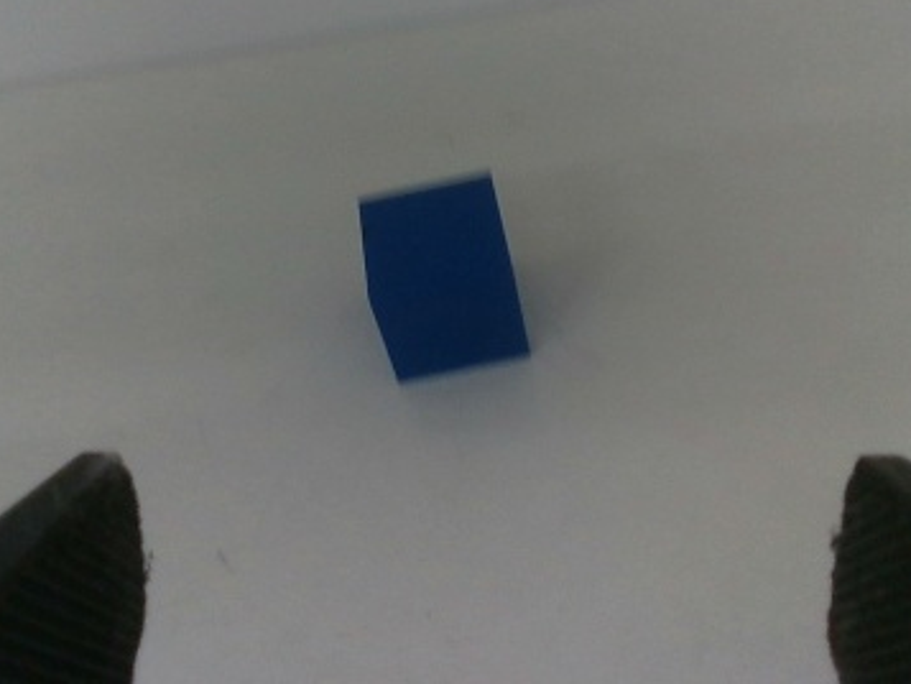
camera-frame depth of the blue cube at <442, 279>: 38.3cm.
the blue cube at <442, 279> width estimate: 4.9cm.
